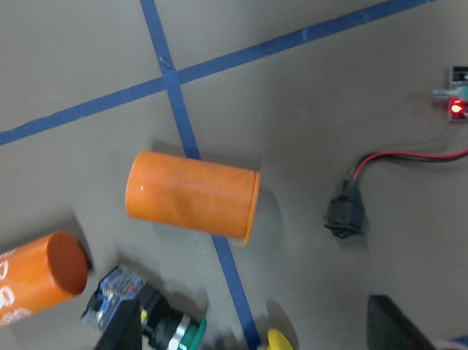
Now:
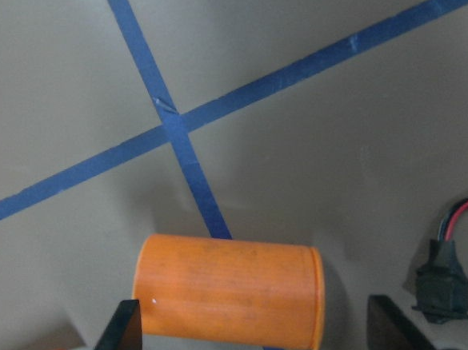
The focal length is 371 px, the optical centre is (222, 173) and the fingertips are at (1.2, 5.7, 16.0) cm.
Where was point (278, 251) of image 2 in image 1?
[231, 168]
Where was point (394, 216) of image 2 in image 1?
[320, 161]
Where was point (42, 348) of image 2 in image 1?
[51, 234]
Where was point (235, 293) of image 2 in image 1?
[197, 189]
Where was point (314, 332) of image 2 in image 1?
[247, 225]
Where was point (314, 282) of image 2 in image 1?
[251, 190]
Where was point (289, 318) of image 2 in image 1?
[231, 212]
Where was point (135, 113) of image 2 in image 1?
[144, 66]
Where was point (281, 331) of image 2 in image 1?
[224, 220]
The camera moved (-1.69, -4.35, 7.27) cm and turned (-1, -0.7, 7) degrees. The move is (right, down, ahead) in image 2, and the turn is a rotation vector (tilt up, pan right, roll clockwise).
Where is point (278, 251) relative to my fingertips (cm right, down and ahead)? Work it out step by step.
Match in image 1: (231, 168)
Lens distortion: small
With the camera's turn undone = (231, 168) rotated by (1, 0.7, -7) degrees = (234, 160)
Shift in y = 160 - 251 = -91 px
Pixels from centre = 160 - 173 = -13 px
Depth = (focal length · move down - pixels from centre · move ahead) / shift = (371 · (-4.35) - (-13) · 7.27) / (-91) = (-1613.85 - (-94.51)) / (-91) = -1519.34 / (-91) = 16.7 cm
Right of the camera = (x - centre x) · depth / focal length = (278 - 222) · 16.7 / 371 = 2.5 cm
Down from the camera = (y - centre y) · depth / focal length = (251 - 173) · 16.7 / 371 = 3.5 cm
From the fingertips = (right, down, depth) - fingertips = (2.5, 3.5, 16.7) - (1.2, 5.7, 16.0) = (1.3, -2.2, 0.7) cm
Between the fingers? no
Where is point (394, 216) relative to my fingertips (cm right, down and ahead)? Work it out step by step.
Match in image 1: (320, 161)
Lens distortion: small
With the camera's turn undone = (320, 161) rotated by (1, 0.7, -7) degrees = (322, 142)
Shift in y = 142 - 216 = -74 px
Pixels from centre = 142 - 173 = -31 px
Depth = (focal length · move down - pixels from centre · move ahead) / shift = (371 · (-4.35) - (-31) · 7.27) / (-74) = (-1613.85 - (-225.37)) / (-74) = -1388.48 / (-74) = 18.8 cm
Right of the camera = (x - centre x) · depth / focal length = (394 - 222) · 18.8 / 371 = 8.7 cm
Down from the camera = (y - centre y) · depth / focal length = (216 - 173) · 18.8 / 371 = 2.2 cm
From the fingertips = (right, down, depth) - fingertips = (8.7, 2.2, 18.8) - (1.2, 5.7, 16.0) = (7.5, -3.5, 2.8) cm
Between the fingers? no
